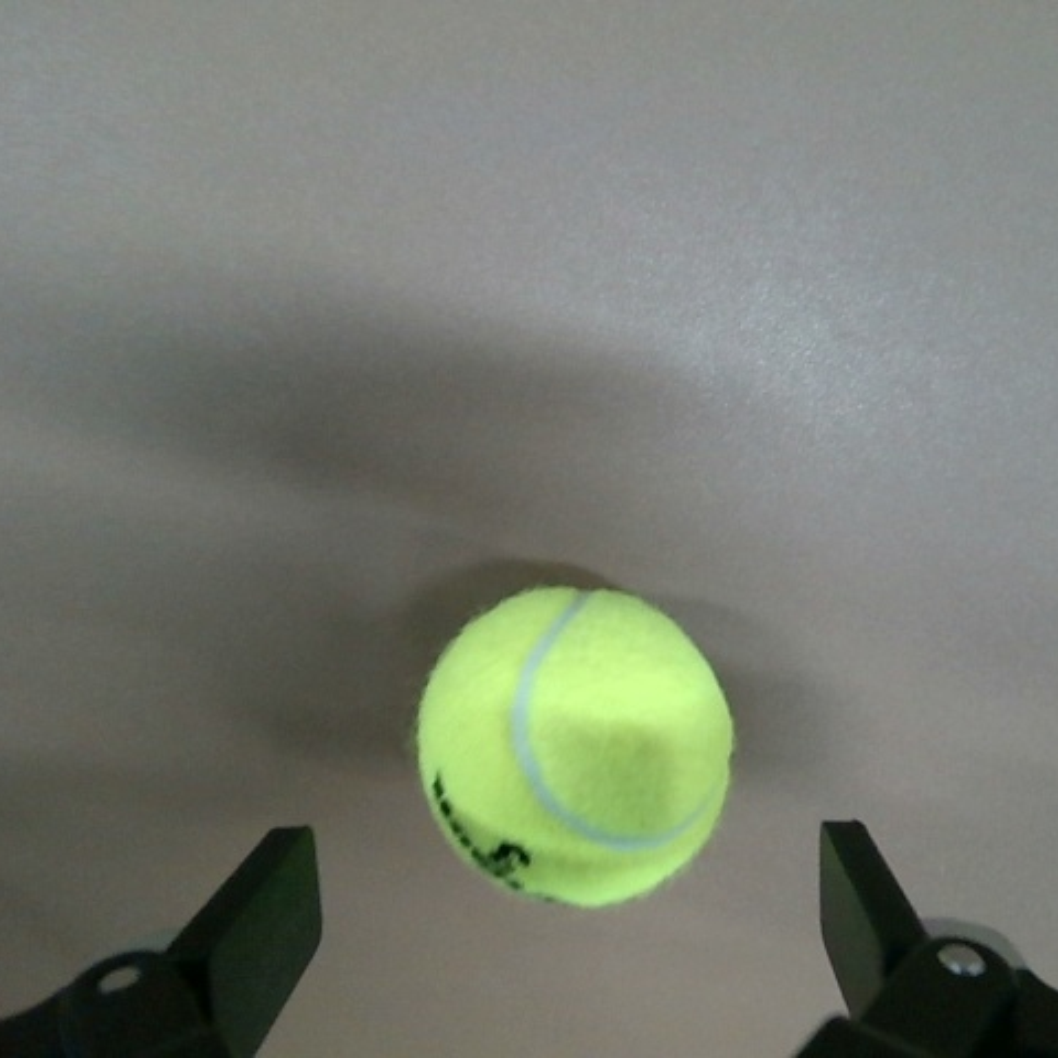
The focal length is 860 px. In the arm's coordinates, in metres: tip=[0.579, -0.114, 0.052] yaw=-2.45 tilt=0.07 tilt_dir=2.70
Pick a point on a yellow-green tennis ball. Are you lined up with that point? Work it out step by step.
Yellow-green tennis ball: pixel (574, 728)
Spot straight below the gripper: (570, 842)
Offset right in the image ≈ 0.001 m
Offset up in the image ≈ 0.024 m
Image right, in the arm's axes = (cos(yaw), sin(yaw)) = (cos(-2.45), sin(-2.45)) = (-0.770, -0.638)
Image up, in the arm's axes = (-sin(yaw), cos(yaw)) = (0.638, -0.770)
Move = offset right × image right + offset up × image up = 0.001 × (-0.770, -0.638) + 0.024 × (0.638, -0.770) = (0.015, -0.019) m
Goal = tip + move = (0.579, -0.114) + (0.015, -0.019) = (0.594, -0.133) m
Distance to move = √(0.015² + (-0.019)²) = 0.024 m
Lined up (within 0.02 m)? 0.024 ≥ 0.02, so no
